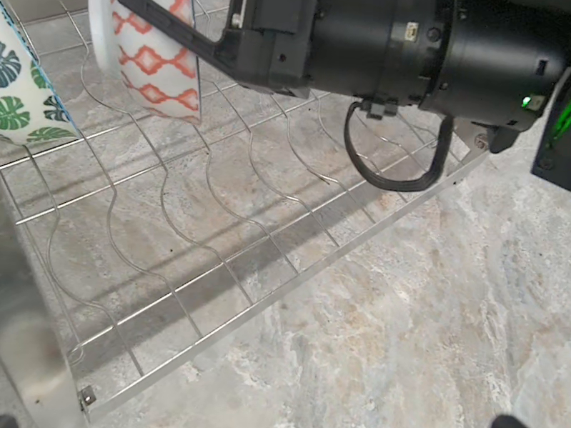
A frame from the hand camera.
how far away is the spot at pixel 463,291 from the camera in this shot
The depth is 41.2 centimeters.
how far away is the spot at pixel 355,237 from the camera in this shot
The depth is 40.7 centimeters.
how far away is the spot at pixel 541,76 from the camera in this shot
The depth is 20.1 centimeters.
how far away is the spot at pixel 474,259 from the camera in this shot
The depth is 43.2 centimeters.
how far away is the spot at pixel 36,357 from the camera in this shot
The depth is 16.0 centimeters.
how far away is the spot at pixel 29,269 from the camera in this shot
The depth is 14.4 centimeters.
